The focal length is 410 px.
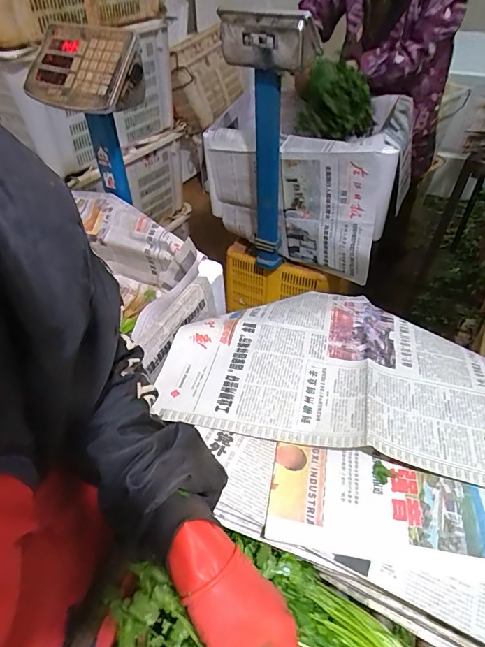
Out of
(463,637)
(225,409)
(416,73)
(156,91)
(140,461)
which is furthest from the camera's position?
(156,91)

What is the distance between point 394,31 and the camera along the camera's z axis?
1.119m

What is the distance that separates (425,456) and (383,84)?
123.6 cm

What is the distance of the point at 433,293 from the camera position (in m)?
1.707

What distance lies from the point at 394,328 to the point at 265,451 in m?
0.289

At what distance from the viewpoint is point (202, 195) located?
2585 mm

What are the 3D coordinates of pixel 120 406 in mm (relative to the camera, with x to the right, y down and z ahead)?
(-107, 73, 359)

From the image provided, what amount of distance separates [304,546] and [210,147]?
1229mm

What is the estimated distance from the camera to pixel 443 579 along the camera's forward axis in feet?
1.231

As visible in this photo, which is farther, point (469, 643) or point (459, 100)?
point (459, 100)

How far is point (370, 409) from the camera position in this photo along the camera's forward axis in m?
0.477

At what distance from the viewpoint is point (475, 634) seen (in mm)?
349

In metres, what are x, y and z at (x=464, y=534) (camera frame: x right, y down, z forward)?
(0.217, 0.207, 0.402)

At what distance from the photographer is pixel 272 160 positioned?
1.195 meters

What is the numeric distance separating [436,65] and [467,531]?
1.310 metres

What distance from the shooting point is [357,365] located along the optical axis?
21.75 inches

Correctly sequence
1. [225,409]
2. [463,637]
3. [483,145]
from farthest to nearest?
[483,145] > [225,409] > [463,637]

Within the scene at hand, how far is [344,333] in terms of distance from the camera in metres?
0.607

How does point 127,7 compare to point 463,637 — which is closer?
point 463,637

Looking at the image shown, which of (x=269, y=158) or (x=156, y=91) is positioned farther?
(x=156, y=91)

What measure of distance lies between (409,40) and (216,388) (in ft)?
3.882

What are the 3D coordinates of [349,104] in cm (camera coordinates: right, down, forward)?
(29.7, -60.7, 113.7)

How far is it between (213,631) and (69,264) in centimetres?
26.0
